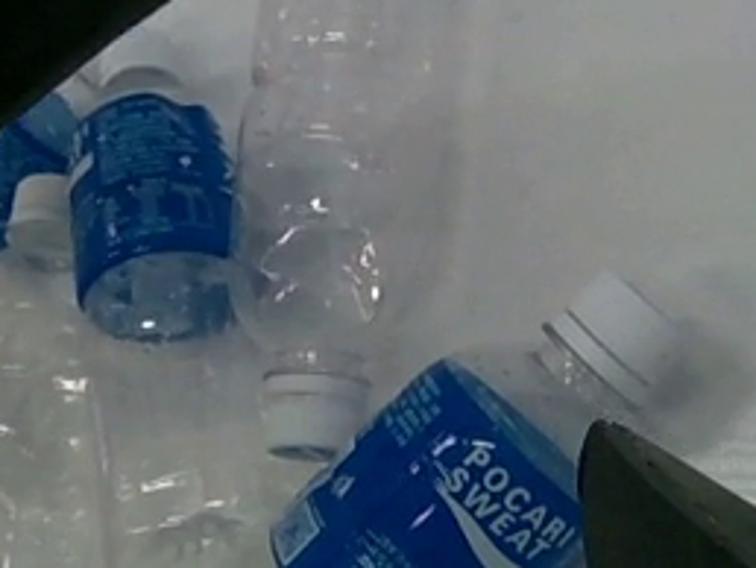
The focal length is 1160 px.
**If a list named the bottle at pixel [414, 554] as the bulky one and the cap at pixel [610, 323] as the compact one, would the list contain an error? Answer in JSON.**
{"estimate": "no"}

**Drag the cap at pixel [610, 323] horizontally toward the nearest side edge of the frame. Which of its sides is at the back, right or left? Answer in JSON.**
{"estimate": "left"}

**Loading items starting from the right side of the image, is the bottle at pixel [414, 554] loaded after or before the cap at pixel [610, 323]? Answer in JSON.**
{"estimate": "after"}

